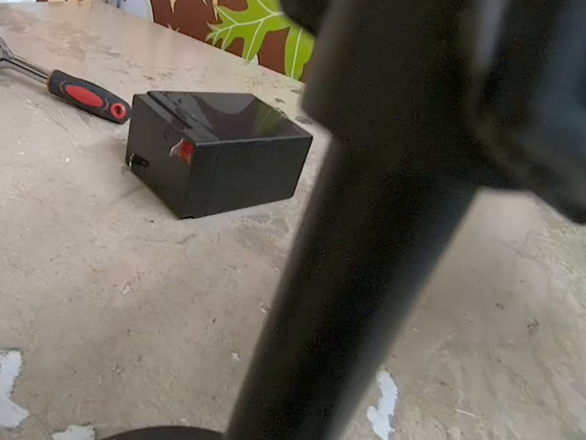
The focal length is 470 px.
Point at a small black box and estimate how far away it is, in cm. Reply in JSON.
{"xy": [218, 150], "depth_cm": 26.3}
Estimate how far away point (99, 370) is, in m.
0.183
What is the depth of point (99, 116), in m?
0.361
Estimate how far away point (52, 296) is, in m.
0.208
